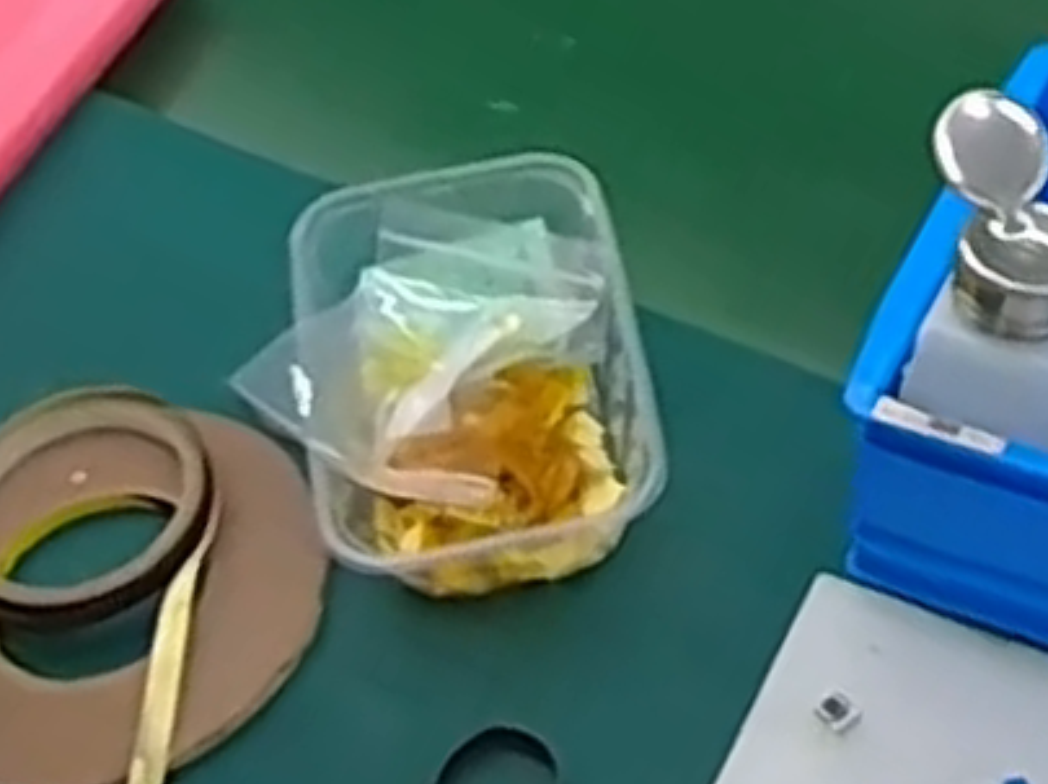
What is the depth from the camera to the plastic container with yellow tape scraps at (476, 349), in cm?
61.0
